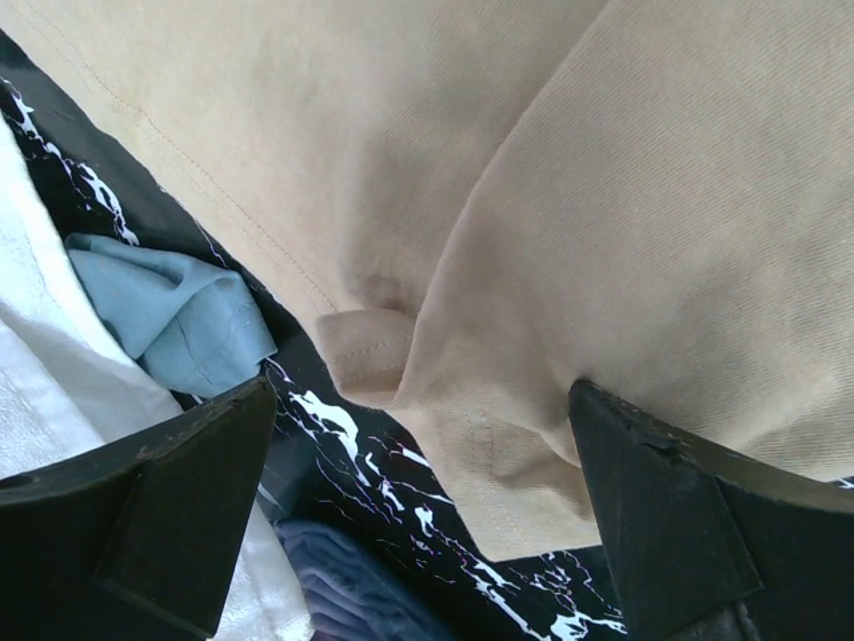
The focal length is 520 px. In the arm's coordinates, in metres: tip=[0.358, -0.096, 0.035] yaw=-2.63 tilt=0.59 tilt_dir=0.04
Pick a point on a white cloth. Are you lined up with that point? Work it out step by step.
White cloth: pixel (75, 394)
Going straight down, the gripper lands at: (427, 387)
Gap right in the image ≈ -0.180 m
Gap up in the image ≈ -0.069 m
Image right, in the arm's axes = (cos(yaw), sin(yaw)) = (cos(-2.63), sin(-2.63)) = (-0.872, -0.490)
Image up, in the arm's axes = (-sin(yaw), cos(yaw)) = (0.490, -0.872)
Move = gap right * image right + gap up * image up = -0.180 * (-0.872, -0.490) + (-0.069) * (0.490, -0.872) = (0.123, 0.148) m
Goal = tip + move = (0.358, -0.096) + (0.123, 0.148) = (0.481, 0.052) m
Distance to move = sqrt(0.123^2 + 0.148^2) = 0.192 m
Lined up (within 0.02 m)? 0.192 >= 0.02, so no
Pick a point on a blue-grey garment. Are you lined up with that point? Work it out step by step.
Blue-grey garment: pixel (184, 317)
Going straight down, the gripper lands at: (427, 387)
Gap right in the image ≈ -0.145 m
Gap up in the image ≈ -0.037 m (measured in the arm's xy plane; from this camera angle, the point appears above the landing spot)
Image right, in the arm's axes = (cos(yaw), sin(yaw)) = (cos(-2.63), sin(-2.63)) = (-0.872, -0.490)
Image up, in the arm's axes = (-sin(yaw), cos(yaw)) = (0.490, -0.872)
Move = gap right * image right + gap up * image up = -0.145 * (-0.872, -0.490) + (-0.037) * (0.490, -0.872) = (0.108, 0.103) m
Goal = tip + move = (0.358, -0.096) + (0.108, 0.103) = (0.466, 0.007) m
Distance to move = sqrt(0.108^2 + 0.103^2) = 0.149 m
Lined up (within 0.02 m)? 0.149 >= 0.02, so no
